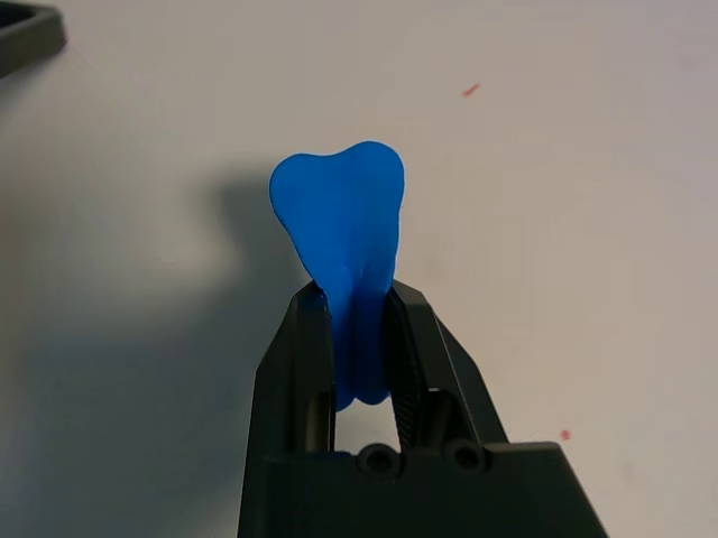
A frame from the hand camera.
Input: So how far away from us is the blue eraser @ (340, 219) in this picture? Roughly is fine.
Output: Its depth is about 12cm.
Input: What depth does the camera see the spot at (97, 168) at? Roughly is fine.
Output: It's 18cm away.
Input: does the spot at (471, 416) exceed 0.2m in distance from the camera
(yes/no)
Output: No
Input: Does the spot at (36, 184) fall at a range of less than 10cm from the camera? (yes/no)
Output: No
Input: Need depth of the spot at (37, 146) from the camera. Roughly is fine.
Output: Its depth is about 17cm.
